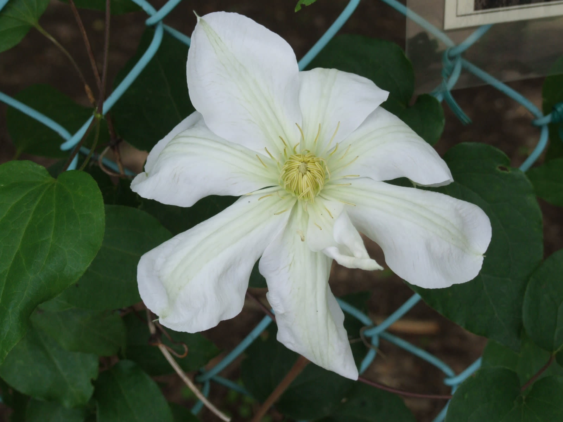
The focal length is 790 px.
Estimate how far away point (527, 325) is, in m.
0.293
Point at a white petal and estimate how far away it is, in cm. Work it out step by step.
Location: (306, 300)
Opposite edges: (281, 232), (343, 376)
Apparent size = sqrt((343 - 281)^2 + (376 - 232)^2) = 157 px
Actual size: about 5.0 cm
Distance = focal length * actual size / apparent size = 790 * 5.0 / 157 = 25.2 cm
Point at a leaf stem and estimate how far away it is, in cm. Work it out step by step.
Location: (71, 61)
Opposite edges: (38, 23), (95, 103)
Apparent size = sqrt((95 - 38)^2 + (103 - 23)^2) = 98 px
Actual size: about 3.7 cm
Distance = focal length * actual size / apparent size = 790 * 3.7 / 98 = 29.8 cm
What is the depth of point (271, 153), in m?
0.259
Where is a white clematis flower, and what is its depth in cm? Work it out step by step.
Location: (294, 192)
Opposite edges: (187, 119), (449, 285)
Apparent size = sqrt((449 - 187)^2 + (285 - 119)^2) = 310 px
Actual size: about 9.9 cm
Distance = focal length * actual size / apparent size = 790 * 9.9 / 310 = 25.2 cm
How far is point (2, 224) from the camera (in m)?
0.253
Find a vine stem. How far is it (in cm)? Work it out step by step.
Location: (404, 392)
Opposite edges: (357, 379), (451, 398)
Apparent size = sqrt((451 - 357)^2 + (398 - 379)^2) = 96 px
Actual size: about 3.9 cm
Distance = focal length * actual size / apparent size = 790 * 3.9 / 96 = 32.1 cm
